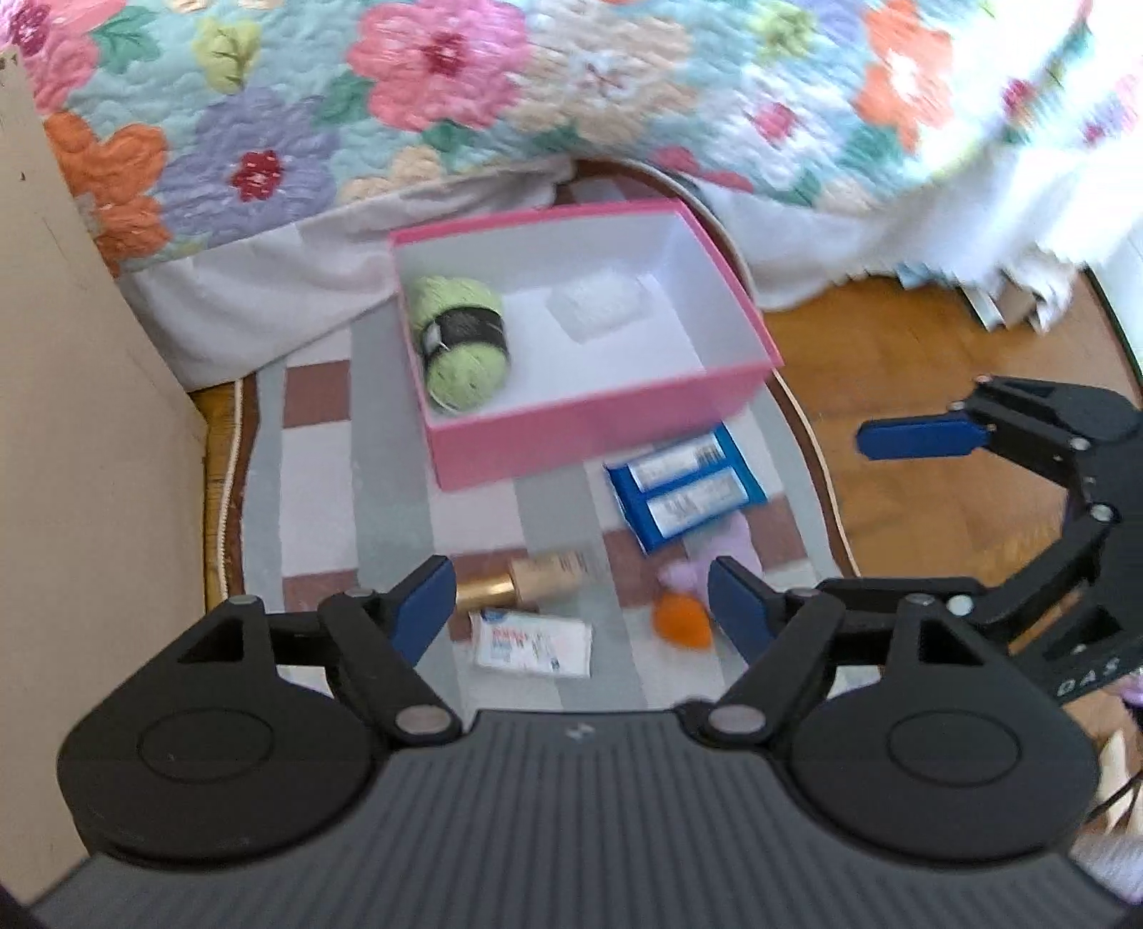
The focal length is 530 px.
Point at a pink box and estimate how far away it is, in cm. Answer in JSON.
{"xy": [649, 388], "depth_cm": 36.1}
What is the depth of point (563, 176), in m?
0.485
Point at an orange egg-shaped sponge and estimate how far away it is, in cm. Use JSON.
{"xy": [680, 617], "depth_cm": 36.0}
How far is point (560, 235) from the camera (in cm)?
46.1
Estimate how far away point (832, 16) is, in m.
0.271
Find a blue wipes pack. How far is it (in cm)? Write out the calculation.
Position in the image: (669, 492)
Endpoints: (668, 447), (702, 525)
Span in the image = sqrt((702 - 668)^2 + (525 - 447)^2) = 85 px
Actual span ≈ 7.2 cm
Depth = focal length * actual span / span in the image = 530 * 7.2 / 85 = 44.9 cm
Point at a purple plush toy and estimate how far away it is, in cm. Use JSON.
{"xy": [728, 537], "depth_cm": 42.2}
